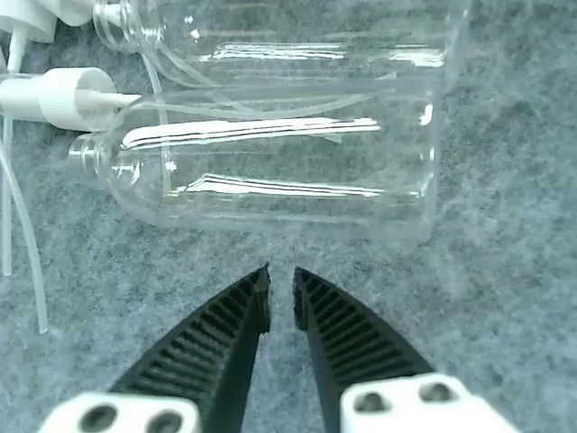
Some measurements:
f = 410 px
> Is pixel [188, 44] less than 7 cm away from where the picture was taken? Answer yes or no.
no
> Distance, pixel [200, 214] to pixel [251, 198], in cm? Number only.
1.9
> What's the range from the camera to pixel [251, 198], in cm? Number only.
13.8
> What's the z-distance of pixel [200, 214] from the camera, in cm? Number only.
14.2
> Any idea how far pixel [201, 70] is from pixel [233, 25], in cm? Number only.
1.9
